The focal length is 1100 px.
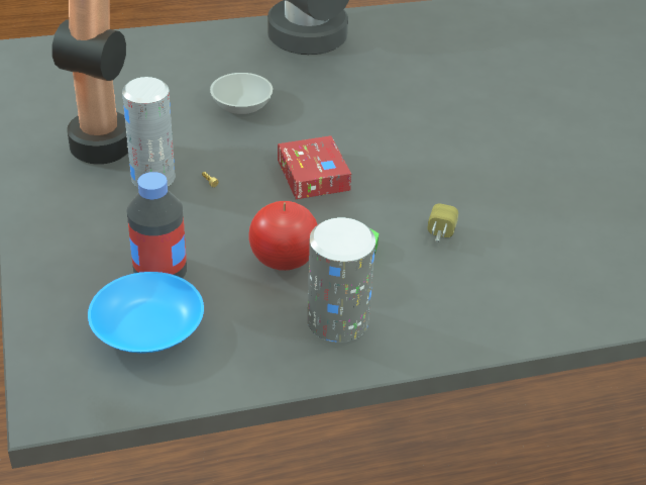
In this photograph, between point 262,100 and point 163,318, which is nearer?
point 163,318

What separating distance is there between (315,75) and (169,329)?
1.754 feet

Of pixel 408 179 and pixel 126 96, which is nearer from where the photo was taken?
pixel 126 96

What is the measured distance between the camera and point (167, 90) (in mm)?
1272

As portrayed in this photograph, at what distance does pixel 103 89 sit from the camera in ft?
4.361

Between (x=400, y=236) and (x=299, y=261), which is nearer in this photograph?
(x=299, y=261)

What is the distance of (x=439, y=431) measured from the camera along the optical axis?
6.754 ft

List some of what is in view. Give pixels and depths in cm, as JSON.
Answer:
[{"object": "bowl", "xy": [145, 311], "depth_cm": 117.8}, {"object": "box", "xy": [314, 167], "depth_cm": 134.3}, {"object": "plug", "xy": [442, 221], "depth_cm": 127.6}]

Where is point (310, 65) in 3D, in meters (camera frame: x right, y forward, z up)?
(-0.018, 1.573, 0.253)

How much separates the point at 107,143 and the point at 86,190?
65mm

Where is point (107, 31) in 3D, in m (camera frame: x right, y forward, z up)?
(-0.252, 1.290, 0.246)

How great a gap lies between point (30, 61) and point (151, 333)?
1.912 feet

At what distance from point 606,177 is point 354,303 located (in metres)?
0.451

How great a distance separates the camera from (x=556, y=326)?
1184mm

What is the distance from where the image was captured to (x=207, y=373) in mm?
1119

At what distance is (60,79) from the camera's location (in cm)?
152.4

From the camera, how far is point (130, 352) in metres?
1.112

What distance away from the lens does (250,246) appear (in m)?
1.221
